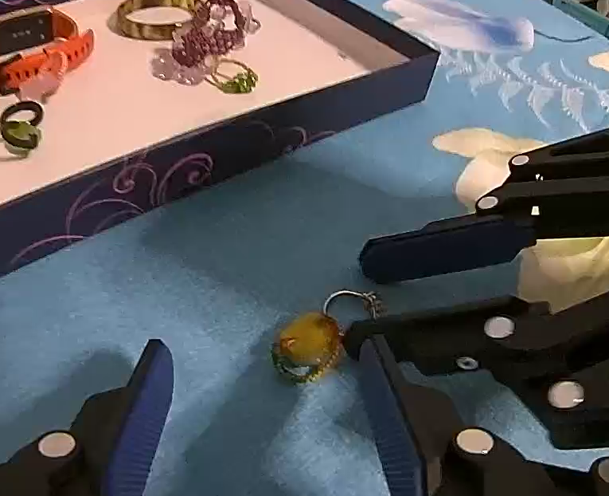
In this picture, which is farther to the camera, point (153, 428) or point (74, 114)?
point (74, 114)

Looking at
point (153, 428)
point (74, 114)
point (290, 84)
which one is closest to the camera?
point (153, 428)

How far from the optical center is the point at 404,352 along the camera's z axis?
0.134 meters

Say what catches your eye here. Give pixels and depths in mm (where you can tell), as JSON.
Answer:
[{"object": "navy tray", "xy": [134, 206], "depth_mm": 171}, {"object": "orange watch", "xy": [25, 50]}, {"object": "purple bead bracelet", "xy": [209, 37]}, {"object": "yellow-stoned ring", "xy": [306, 340]}, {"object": "gold bangle", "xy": [153, 17]}]

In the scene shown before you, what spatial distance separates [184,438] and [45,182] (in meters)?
0.119

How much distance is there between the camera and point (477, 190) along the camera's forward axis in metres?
0.221

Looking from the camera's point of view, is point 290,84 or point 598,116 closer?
point 290,84

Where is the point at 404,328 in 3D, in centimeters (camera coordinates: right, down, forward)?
(2.8, 2.3, 13.5)

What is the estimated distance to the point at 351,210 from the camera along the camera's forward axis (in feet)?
0.649

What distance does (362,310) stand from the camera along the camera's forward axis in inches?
6.56

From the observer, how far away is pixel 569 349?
99 millimetres

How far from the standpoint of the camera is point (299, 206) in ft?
0.638

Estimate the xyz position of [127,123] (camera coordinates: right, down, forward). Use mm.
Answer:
(-81, -57, 211)

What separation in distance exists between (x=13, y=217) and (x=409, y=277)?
134mm

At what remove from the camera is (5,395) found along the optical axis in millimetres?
122

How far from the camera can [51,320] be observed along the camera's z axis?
142mm

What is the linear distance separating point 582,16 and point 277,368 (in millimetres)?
1028

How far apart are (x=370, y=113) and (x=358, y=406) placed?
0.491ft
